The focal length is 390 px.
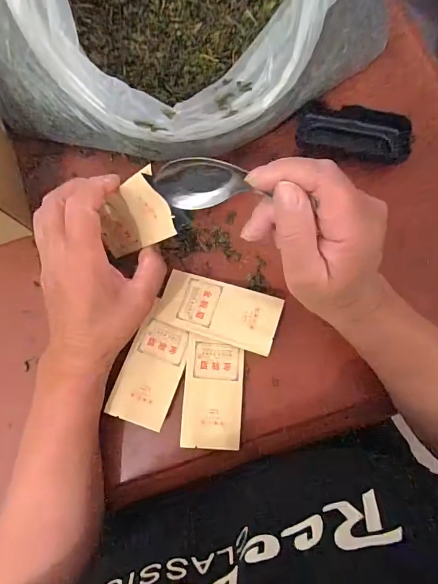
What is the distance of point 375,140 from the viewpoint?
1.271ft

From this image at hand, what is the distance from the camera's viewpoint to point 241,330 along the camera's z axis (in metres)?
0.345

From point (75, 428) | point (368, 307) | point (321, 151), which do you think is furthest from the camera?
point (321, 151)

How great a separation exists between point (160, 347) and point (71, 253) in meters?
0.123

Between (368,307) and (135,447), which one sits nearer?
(368,307)

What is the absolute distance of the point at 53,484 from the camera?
0.294 m

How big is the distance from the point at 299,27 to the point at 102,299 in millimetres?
267

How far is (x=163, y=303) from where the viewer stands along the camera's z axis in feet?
1.183

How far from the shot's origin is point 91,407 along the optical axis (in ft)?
0.999

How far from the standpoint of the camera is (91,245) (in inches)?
10.56

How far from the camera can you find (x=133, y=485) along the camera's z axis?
0.348 meters

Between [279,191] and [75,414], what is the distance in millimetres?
226

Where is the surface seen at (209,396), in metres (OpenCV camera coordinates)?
(-0.008, 0.093, 0.341)

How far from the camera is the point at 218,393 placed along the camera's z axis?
343 millimetres

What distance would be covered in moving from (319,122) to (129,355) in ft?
0.974

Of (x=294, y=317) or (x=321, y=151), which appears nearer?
(x=294, y=317)

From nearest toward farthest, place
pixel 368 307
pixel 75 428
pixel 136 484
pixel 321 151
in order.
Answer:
pixel 368 307
pixel 75 428
pixel 136 484
pixel 321 151

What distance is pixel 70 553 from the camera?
0.951ft

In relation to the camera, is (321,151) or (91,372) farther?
(321,151)

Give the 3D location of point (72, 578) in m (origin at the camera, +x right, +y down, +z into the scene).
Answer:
(-0.110, 0.215, 0.289)

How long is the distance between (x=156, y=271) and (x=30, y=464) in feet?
0.589

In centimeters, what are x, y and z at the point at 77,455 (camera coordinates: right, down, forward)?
(-11.1, 12.8, 30.1)

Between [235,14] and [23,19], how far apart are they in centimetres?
18.0
